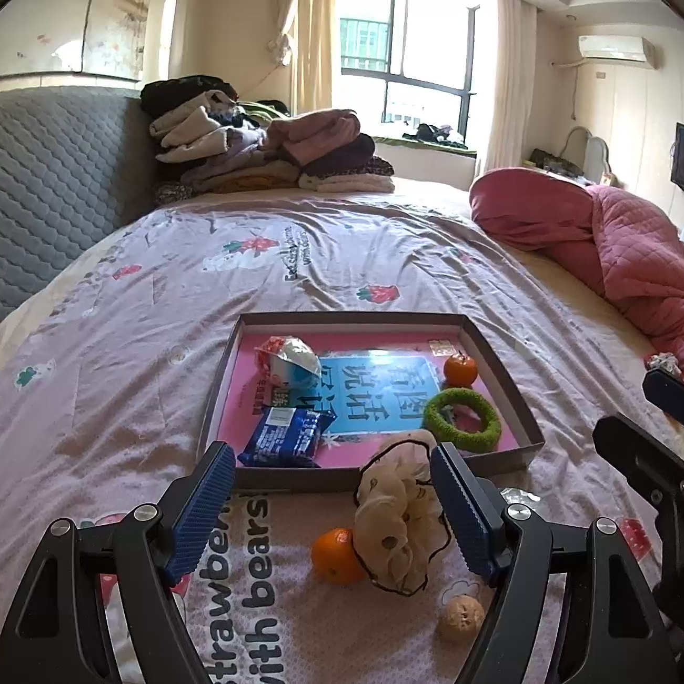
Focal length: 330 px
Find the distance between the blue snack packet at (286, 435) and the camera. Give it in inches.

Around 9.9 in

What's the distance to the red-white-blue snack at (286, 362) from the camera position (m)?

Around 0.300 m

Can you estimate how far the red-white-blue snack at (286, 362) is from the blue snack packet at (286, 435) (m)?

Around 0.076 m

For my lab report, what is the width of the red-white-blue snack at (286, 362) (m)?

Around 0.062 m

